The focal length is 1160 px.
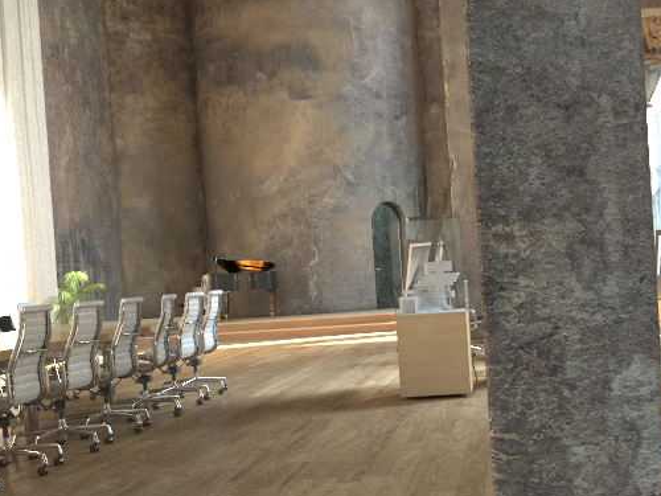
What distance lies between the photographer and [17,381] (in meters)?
7.25

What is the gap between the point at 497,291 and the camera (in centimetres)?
293

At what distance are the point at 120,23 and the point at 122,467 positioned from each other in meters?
19.5

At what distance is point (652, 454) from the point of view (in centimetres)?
286

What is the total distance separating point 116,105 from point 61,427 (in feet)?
58.8

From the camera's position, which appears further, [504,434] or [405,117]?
[405,117]

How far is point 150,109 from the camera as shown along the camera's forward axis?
25.7 m

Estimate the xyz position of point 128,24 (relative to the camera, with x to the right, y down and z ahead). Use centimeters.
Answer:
(-424, -473, 2560)

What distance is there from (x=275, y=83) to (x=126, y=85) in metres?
3.30

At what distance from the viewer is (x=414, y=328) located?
9.74 meters

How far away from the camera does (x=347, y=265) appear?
963 inches

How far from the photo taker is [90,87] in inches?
954

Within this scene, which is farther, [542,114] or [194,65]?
[194,65]

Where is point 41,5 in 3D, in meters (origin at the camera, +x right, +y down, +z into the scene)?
(-5.19, -4.37, 22.06)

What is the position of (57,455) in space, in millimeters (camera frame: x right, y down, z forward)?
(-1822, 1400, 8005)

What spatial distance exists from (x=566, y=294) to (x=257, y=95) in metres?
22.2

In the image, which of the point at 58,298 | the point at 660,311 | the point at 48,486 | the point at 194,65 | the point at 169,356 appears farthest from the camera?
the point at 194,65

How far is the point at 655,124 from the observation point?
24159 mm

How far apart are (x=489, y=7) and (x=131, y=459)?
5.27m

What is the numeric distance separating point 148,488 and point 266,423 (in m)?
2.54

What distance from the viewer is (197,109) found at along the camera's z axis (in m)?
26.7

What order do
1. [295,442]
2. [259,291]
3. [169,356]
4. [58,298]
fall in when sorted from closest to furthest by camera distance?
1. [295,442]
2. [169,356]
3. [58,298]
4. [259,291]

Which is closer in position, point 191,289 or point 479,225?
point 479,225
